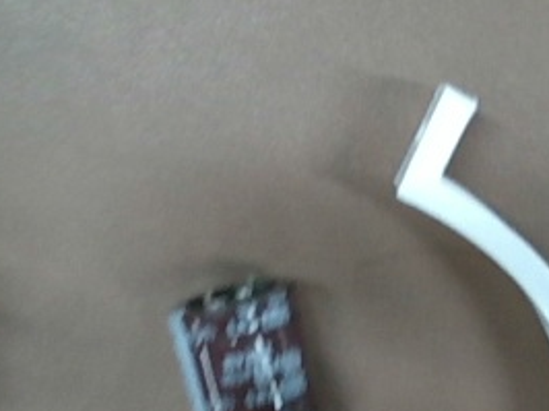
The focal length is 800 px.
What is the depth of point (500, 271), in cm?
19.8
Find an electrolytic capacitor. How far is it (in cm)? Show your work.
Position in the image: (240, 348)
Edges: (195, 410), (309, 381)
Span in the image = sqrt((309 - 195)**2 + (410 - 381)**2) = 118 px
Physical span ~ 2.6 cm
Distance = focal length * physical span / span in the image = 800 * 2.6 / 118 = 17.6 cm
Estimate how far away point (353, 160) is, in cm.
19.2
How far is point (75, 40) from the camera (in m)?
0.187
